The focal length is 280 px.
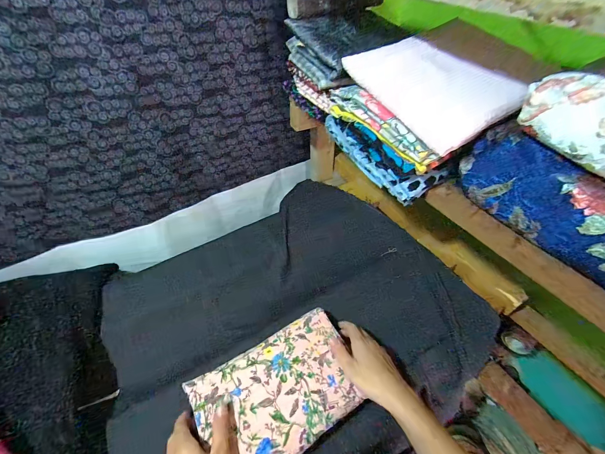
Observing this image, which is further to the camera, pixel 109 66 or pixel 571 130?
pixel 109 66

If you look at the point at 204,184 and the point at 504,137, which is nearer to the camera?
the point at 504,137

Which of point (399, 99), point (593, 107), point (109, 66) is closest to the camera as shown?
point (593, 107)

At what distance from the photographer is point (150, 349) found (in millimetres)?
488

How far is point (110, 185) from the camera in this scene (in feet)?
1.983

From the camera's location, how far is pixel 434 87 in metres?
0.375

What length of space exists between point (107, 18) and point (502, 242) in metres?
0.667

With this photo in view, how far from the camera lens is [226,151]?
70.8 cm

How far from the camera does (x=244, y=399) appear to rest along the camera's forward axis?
37.2 centimetres

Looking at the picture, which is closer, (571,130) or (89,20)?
(571,130)

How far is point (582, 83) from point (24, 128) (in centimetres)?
76.3

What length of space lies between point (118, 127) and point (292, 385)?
21.99 inches

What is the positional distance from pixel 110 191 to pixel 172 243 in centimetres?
22.2

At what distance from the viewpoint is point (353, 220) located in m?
0.658

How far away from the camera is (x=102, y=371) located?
0.442 metres

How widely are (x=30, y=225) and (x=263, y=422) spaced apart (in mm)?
635

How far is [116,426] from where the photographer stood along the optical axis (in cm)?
39.9

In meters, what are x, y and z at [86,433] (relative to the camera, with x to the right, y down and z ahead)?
(-0.290, 0.277, 0.378)

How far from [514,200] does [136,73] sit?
0.627m

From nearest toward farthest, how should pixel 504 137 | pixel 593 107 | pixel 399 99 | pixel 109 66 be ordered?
1. pixel 593 107
2. pixel 504 137
3. pixel 399 99
4. pixel 109 66

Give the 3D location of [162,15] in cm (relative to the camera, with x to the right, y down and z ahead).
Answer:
(-23.9, -36.2, 48.1)

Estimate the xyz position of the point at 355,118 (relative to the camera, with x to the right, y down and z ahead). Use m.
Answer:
(0.079, -0.162, 0.420)

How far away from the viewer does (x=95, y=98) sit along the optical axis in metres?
0.501
